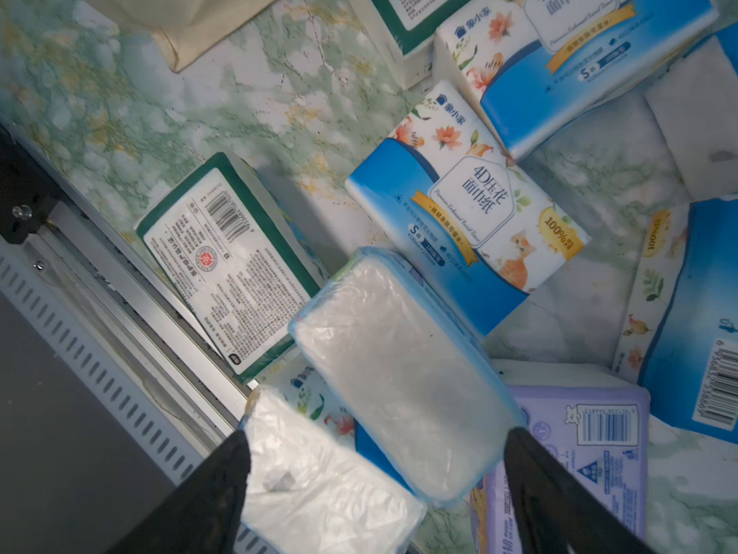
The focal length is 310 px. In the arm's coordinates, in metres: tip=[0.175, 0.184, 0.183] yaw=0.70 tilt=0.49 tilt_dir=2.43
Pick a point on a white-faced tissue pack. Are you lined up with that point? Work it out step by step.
White-faced tissue pack: pixel (398, 373)
Spot straight below the gripper: (378, 398)
Gap right in the image ≈ 0.008 m
Gap up in the image ≈ 0.010 m
Image right, in the arm's axes = (cos(yaw), sin(yaw)) = (cos(0.70), sin(0.70)) = (0.765, 0.644)
Image up, in the arm's axes = (-sin(yaw), cos(yaw)) = (-0.644, 0.765)
Move = gap right × image right + gap up × image up = 0.008 × (0.765, 0.644) + 0.010 × (-0.644, 0.765) = (0.000, 0.013) m
Target = tip + move = (0.175, 0.184) + (0.000, 0.013) = (0.175, 0.197) m
Distance to move = √(0.000² + 0.013²) = 0.013 m
Lined up (within 0.02 m)? 0.013 < 0.02, so yes
